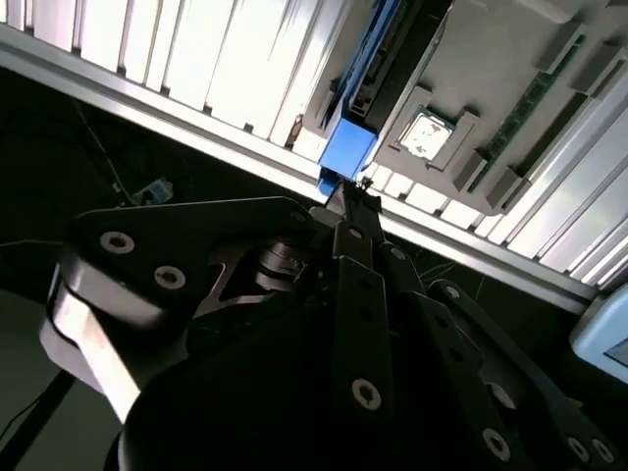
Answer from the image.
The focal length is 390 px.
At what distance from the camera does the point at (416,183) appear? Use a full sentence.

The z-distance from the camera to the point at (416,183) is 36.6cm.

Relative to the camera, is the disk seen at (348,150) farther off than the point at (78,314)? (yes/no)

yes

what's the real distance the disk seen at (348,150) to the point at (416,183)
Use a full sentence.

The straight-line distance between the disk seen at (348,150) and the point at (416,183) is 19.0cm.

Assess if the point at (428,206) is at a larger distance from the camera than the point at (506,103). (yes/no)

yes

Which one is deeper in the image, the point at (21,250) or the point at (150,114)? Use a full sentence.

As for the point at (150,114) and the point at (21,250), the farther away is the point at (21,250).

